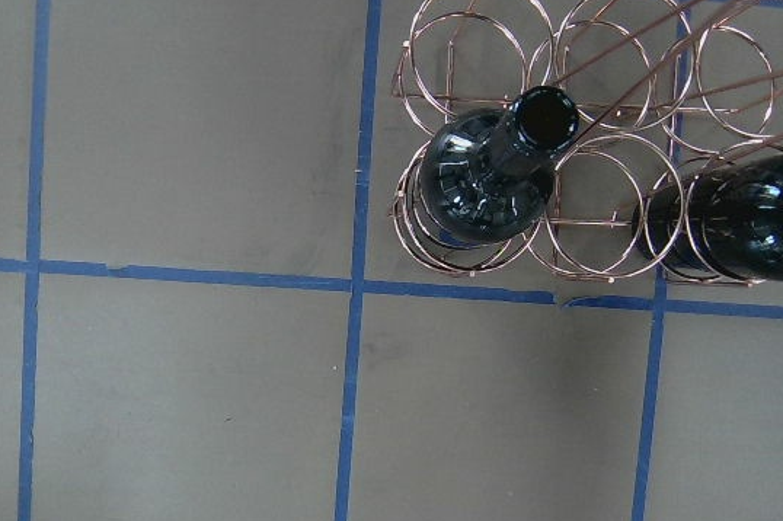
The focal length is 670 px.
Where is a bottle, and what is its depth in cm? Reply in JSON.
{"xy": [488, 163], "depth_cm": 32.3}
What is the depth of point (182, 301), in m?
0.51
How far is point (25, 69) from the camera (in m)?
0.49
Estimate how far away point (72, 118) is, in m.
0.50
